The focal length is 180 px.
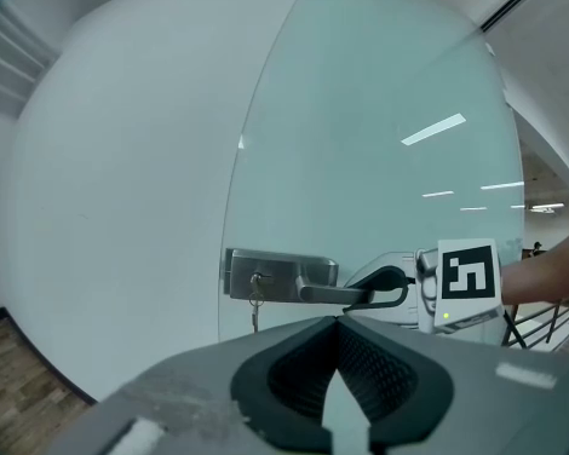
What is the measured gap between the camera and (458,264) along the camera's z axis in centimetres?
12.4

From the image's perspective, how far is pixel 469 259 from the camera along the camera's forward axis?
0.116m

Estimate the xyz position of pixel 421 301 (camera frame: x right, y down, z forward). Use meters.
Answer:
(0.150, 0.088, 0.161)

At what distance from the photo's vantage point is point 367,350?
6.9cm

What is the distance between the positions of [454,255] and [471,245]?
20 mm

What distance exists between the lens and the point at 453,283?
123 mm

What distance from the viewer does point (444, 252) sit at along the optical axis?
0.142 m

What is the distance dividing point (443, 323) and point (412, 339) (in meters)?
0.110

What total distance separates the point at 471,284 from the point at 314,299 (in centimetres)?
17.3

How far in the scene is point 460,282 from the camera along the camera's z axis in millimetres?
117

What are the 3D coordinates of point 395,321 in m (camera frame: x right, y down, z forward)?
(0.127, 0.116, 0.179)

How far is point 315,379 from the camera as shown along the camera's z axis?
0.079 m

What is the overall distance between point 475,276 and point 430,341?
0.116 meters

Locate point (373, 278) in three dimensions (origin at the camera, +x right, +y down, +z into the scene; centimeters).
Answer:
(12.1, 7.4, 23.0)

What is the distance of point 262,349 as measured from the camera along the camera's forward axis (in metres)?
0.073

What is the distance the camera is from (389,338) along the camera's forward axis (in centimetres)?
6.6
